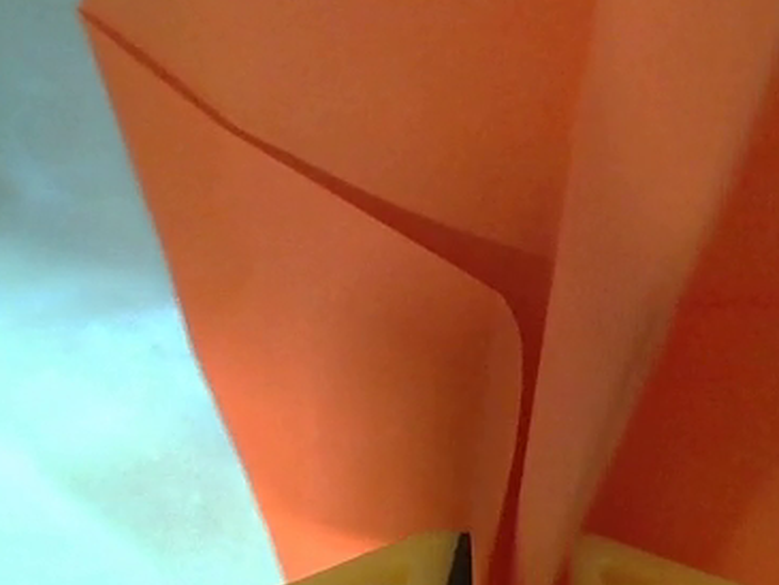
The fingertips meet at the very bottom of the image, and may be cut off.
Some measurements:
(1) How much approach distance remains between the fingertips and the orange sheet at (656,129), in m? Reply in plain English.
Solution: Counting only the direction the gripper points, the orange sheet at (656,129) is ahead of the jaw tips by 0.014 meters.
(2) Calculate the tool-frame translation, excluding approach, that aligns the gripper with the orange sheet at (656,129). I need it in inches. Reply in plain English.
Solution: The in-plane displacement from the gripper axis to the orange sheet at (656,129) amounts to 0.6 inches to the right and 1.8 inches up.
